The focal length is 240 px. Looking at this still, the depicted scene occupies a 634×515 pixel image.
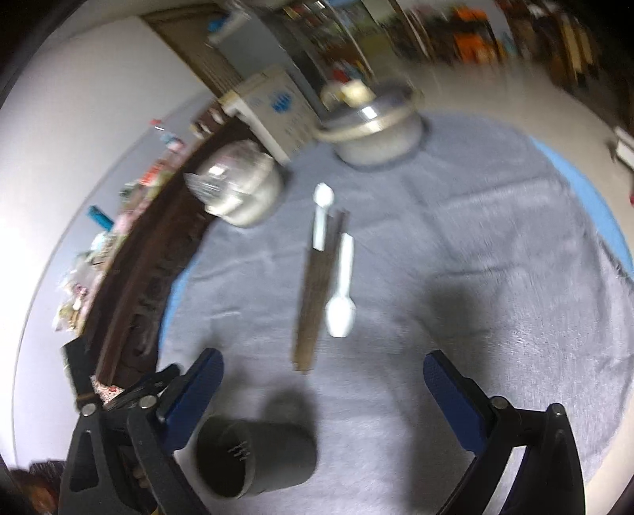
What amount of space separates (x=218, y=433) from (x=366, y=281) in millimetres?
234

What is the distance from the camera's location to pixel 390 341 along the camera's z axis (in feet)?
0.772

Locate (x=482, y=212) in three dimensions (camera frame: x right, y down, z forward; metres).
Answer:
(0.202, -0.084, 0.247)

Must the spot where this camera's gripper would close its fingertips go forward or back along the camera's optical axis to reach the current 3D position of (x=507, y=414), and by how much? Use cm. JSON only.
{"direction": "back", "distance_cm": 7.3}

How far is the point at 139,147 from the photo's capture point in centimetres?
117.0

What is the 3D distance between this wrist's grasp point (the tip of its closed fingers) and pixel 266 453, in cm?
10.9

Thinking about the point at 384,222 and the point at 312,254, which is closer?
the point at 384,222

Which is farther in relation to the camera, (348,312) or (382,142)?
(382,142)

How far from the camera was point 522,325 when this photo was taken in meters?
0.168

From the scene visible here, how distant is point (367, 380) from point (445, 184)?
28.3cm

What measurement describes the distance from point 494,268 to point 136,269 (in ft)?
2.204

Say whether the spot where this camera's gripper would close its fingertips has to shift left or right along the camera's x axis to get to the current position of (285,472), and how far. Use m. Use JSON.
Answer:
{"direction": "left", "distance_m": 0.031}

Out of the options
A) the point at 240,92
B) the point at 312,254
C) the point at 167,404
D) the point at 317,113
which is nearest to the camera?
the point at 167,404

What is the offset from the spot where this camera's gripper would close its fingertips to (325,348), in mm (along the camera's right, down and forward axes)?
(4, 42, 139)

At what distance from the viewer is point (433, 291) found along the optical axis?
0.779 feet

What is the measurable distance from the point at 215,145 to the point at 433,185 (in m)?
0.696

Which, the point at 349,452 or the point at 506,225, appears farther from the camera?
the point at 506,225

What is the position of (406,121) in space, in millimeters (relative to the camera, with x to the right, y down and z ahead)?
(137, -254, 315)

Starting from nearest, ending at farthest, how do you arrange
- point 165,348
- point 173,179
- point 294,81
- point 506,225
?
point 506,225
point 165,348
point 173,179
point 294,81

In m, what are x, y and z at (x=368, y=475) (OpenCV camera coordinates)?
(0.044, 0.184, 0.170)

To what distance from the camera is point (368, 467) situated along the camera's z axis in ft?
0.574

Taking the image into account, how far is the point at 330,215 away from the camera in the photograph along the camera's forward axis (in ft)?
1.268

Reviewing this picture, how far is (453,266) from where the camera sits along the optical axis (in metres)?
0.237

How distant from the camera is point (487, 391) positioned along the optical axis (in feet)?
0.523

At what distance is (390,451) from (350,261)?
0.759 ft

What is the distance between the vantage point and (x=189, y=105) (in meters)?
1.514

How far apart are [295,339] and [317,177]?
0.342 m
